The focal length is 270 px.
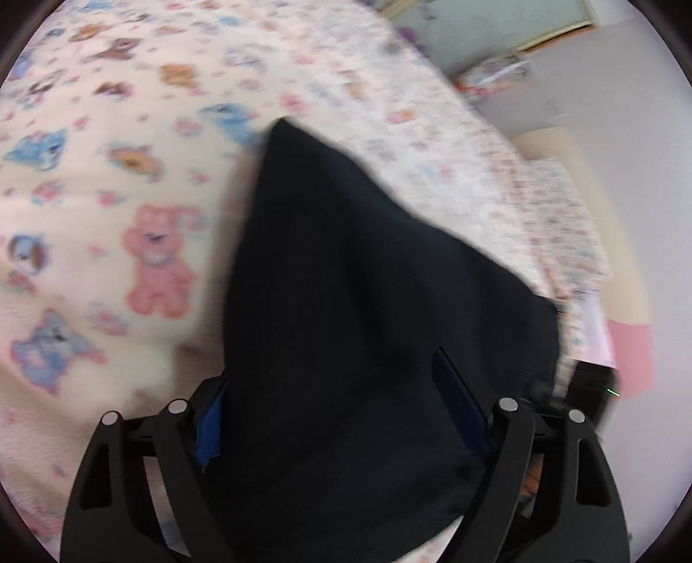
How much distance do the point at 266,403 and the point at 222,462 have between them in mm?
30

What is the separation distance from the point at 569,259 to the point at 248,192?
1.191 m

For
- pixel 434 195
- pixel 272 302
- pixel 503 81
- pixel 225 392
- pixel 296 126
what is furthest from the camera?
pixel 503 81

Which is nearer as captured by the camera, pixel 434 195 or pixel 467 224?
pixel 434 195

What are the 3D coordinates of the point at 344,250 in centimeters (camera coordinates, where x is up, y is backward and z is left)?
(1.6, -12.6, 0.1)

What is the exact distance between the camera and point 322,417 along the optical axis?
3.87 inches

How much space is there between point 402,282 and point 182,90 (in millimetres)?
186

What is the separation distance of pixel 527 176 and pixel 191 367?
1.388 m

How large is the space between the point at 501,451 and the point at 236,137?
198 mm

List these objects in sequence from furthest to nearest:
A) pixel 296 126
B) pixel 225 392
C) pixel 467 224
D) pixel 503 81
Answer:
pixel 503 81, pixel 467 224, pixel 296 126, pixel 225 392

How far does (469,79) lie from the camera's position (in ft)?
4.376

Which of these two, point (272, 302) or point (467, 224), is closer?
point (272, 302)

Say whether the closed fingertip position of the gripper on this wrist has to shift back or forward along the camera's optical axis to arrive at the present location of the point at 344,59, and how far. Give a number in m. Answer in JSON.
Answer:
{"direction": "forward", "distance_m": 0.149}

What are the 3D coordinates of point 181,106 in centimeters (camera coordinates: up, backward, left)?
(11.1, -11.4, 10.2)

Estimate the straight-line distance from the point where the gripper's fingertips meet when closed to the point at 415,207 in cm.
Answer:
20.5

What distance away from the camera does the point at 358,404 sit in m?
0.108

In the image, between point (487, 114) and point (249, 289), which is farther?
point (487, 114)

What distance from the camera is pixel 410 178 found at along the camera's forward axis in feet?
0.954

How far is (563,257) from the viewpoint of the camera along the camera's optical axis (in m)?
0.824

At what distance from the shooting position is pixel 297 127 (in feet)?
0.498

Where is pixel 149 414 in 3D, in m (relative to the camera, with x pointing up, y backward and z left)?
(-0.050, -0.073, 0.076)

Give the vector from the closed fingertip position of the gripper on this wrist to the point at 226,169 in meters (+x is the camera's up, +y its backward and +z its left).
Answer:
(0.101, -0.002, 0.068)

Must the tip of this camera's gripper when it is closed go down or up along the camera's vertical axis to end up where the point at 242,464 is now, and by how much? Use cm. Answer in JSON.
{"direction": "down", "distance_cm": 3.2}

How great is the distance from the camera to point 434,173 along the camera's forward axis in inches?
13.80

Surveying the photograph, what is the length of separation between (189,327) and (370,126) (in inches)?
10.80

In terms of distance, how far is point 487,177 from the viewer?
2.459 ft

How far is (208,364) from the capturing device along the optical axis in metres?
0.099
